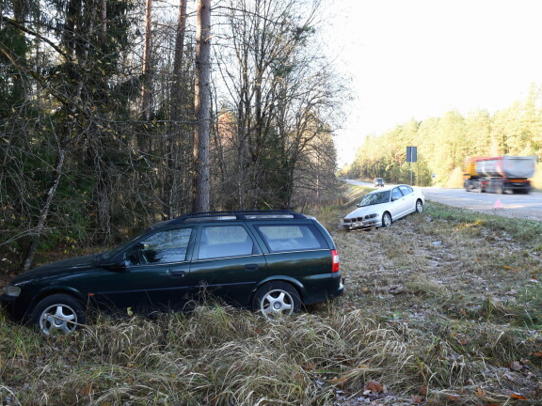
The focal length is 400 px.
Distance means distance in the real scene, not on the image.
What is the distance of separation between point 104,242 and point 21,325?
16.2 feet

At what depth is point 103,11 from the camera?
1067cm

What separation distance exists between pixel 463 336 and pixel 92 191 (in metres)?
8.74

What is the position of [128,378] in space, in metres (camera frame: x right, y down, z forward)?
(-1.35, 1.67, 3.89)

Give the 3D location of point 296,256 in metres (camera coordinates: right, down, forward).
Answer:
(0.39, 0.79, 5.98)

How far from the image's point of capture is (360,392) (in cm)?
368

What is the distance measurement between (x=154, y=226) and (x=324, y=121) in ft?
52.9

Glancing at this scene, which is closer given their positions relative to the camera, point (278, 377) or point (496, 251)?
point (278, 377)

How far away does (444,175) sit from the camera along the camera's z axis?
71458 mm

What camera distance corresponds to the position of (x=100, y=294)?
5.50 meters

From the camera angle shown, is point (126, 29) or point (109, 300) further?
point (126, 29)

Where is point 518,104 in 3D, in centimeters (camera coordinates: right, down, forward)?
(3710, -1477, 5914)

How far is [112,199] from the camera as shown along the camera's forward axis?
33.3ft

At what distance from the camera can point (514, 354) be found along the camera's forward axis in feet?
13.8

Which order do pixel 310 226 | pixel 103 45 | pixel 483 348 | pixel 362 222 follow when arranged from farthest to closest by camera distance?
pixel 362 222 > pixel 103 45 > pixel 310 226 > pixel 483 348

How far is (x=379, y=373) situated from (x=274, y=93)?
16446 mm

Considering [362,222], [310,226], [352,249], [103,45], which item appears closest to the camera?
[310,226]

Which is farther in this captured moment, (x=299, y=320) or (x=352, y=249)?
(x=352, y=249)

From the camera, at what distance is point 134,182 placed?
9.70 meters

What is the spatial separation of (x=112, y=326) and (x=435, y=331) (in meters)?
4.01

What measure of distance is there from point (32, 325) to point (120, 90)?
6245mm

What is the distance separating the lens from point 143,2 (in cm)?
1387

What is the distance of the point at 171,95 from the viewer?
14168 millimetres
